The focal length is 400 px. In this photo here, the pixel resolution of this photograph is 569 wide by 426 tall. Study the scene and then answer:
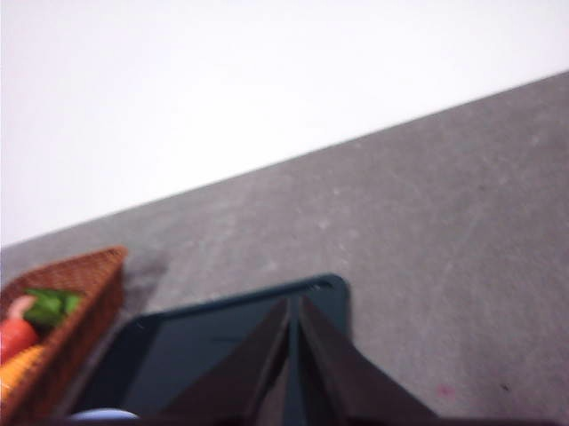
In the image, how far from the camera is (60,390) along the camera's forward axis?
0.395 meters

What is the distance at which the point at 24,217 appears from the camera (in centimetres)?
91.1

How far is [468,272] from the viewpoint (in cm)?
34.6

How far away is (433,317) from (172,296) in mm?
308

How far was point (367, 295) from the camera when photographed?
0.368 meters

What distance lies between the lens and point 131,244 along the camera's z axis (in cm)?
68.3

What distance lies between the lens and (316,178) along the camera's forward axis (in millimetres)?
635

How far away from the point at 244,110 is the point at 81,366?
486mm

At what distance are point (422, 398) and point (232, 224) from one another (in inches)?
15.58

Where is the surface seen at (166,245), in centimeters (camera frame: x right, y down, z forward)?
(-19.5, 5.3, 62.7)

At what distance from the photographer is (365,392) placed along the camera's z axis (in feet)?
0.233

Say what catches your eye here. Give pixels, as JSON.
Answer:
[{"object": "corn", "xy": [17, 373]}]

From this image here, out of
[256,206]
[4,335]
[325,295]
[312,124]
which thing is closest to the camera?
[325,295]

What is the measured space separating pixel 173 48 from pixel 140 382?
1.816 ft

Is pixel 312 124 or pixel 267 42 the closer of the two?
pixel 267 42

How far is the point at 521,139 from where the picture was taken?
509mm

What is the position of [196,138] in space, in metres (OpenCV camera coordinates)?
(-0.184, -0.143, 0.773)

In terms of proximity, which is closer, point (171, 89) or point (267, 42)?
point (267, 42)
